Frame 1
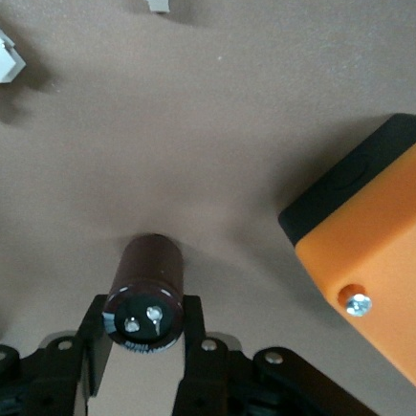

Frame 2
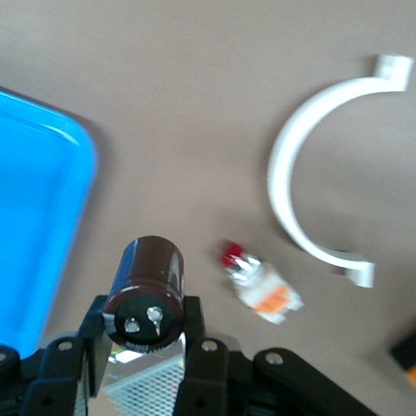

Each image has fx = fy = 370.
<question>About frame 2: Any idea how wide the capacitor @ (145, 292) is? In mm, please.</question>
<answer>about 28mm</answer>
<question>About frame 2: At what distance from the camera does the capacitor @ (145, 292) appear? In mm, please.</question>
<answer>about 131mm</answer>
